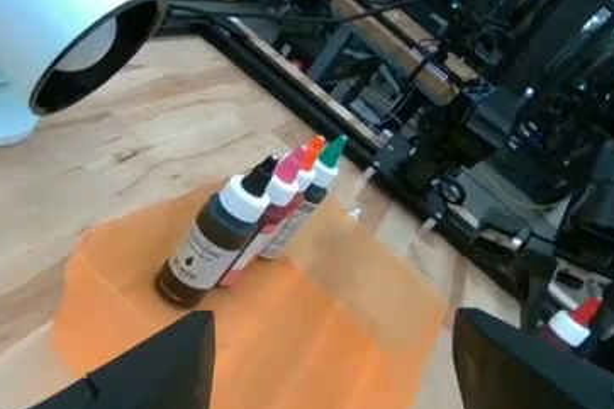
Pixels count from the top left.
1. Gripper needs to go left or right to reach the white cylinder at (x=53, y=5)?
Pretty sure it's left.
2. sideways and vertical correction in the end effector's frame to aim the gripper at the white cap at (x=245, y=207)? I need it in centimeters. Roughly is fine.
Move the gripper 4 centimeters left and 4 centimeters down.
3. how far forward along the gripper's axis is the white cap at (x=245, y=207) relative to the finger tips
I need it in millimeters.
Roughly 213 millimeters ahead of the tips.
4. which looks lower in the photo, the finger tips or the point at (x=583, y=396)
The point at (x=583, y=396) is lower in the photo.
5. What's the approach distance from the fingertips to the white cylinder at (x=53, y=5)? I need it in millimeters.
About 228 millimeters.
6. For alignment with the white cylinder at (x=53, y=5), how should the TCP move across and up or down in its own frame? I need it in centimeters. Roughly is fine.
It's 14 centimeters left and 7 centimeters up.
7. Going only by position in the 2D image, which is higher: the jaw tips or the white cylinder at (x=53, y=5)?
In the 2D image, the white cylinder at (x=53, y=5) appears higher than the jaw tips.
